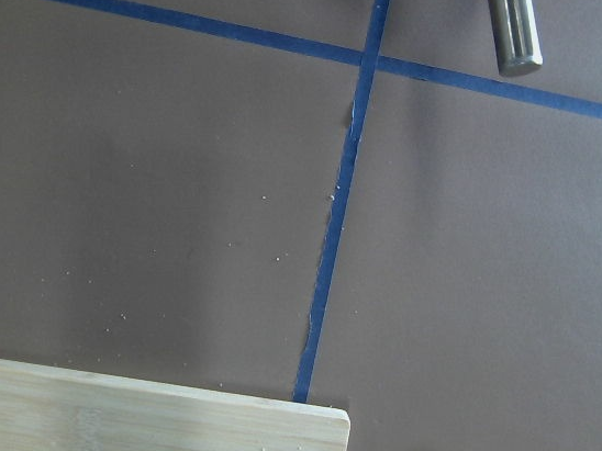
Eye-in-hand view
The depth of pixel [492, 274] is 360 millimetres.
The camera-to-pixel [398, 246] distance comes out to 354 millimetres.
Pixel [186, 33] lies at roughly 334 millimetres from the camera.
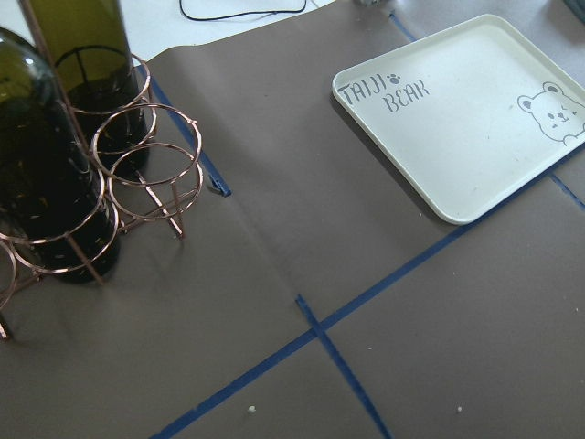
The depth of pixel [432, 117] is 586 millimetres.
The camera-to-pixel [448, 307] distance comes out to 457 millimetres.
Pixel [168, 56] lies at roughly 557 millimetres from the camera.
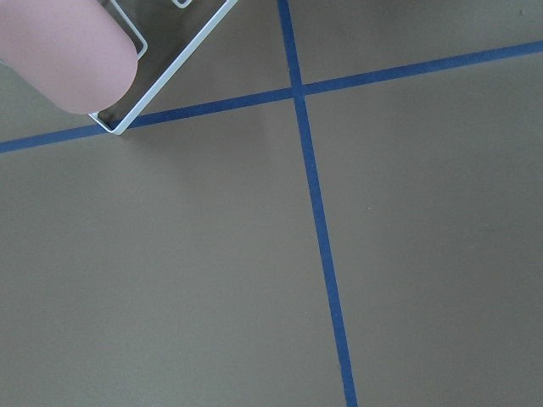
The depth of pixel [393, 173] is 354 millimetres.
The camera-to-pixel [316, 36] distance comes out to 355 millimetres.
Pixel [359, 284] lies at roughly 357 millimetres from the camera.
